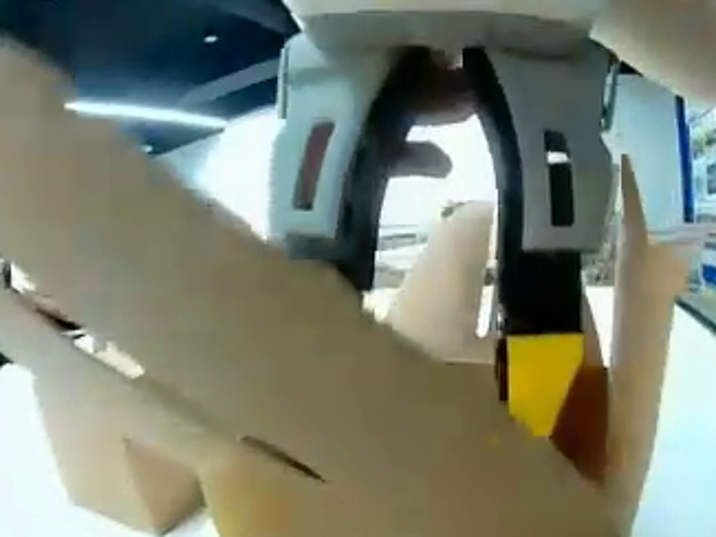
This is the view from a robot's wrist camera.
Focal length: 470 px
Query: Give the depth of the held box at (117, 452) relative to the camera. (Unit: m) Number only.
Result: 0.191
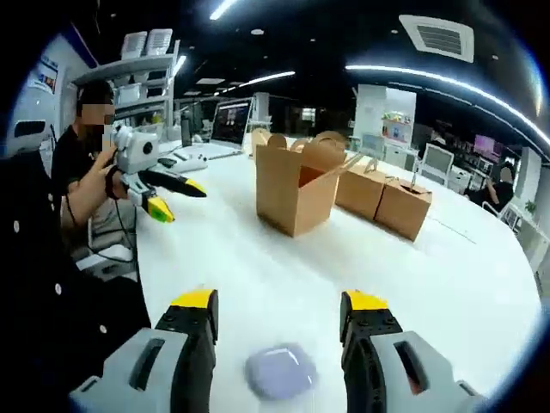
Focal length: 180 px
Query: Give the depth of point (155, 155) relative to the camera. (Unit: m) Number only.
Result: 0.265
